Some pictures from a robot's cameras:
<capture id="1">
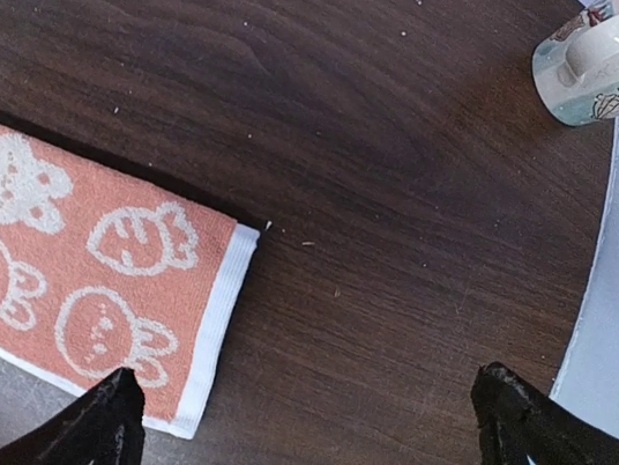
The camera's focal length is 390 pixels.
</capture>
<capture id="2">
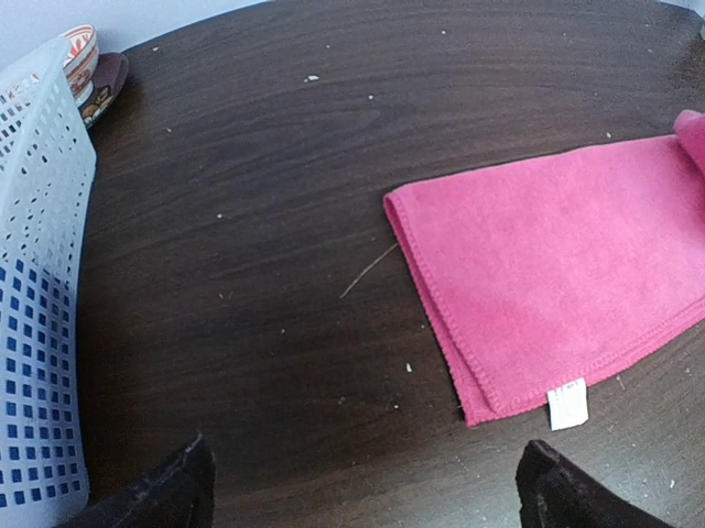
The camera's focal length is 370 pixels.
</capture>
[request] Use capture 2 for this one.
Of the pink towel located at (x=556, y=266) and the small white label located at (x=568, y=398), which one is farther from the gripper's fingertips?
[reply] the pink towel
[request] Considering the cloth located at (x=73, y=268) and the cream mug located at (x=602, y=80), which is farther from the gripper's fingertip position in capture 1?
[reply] the cream mug
